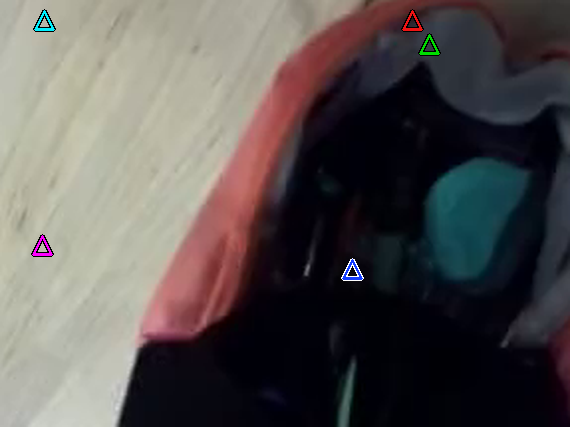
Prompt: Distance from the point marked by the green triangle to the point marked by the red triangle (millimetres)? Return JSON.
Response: {"result_mm": 12}

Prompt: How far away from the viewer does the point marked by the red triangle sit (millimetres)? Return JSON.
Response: {"result_mm": 181}

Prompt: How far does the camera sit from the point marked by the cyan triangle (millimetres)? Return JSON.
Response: {"result_mm": 262}

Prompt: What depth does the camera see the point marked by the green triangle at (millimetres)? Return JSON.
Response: {"result_mm": 190}

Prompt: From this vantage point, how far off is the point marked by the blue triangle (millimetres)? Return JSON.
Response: {"result_mm": 214}

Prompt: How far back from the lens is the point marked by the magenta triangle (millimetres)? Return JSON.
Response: {"result_mm": 314}

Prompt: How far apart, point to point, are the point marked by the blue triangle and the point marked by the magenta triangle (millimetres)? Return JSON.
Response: {"result_mm": 158}

